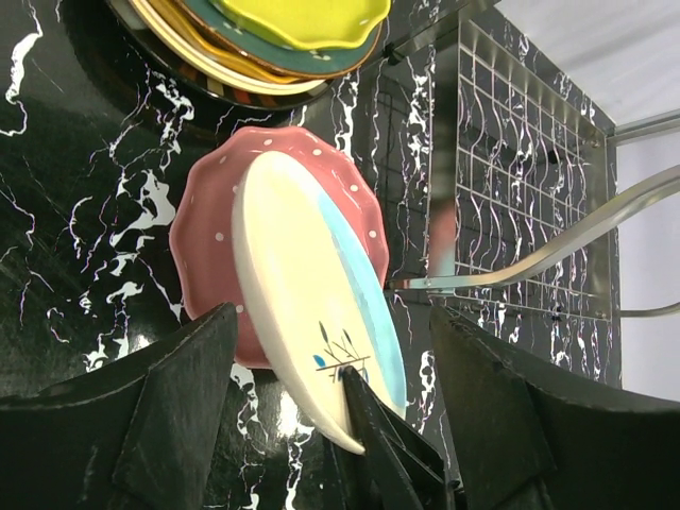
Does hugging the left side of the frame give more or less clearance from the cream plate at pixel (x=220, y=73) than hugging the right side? less
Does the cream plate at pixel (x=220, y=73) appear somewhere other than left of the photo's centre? no
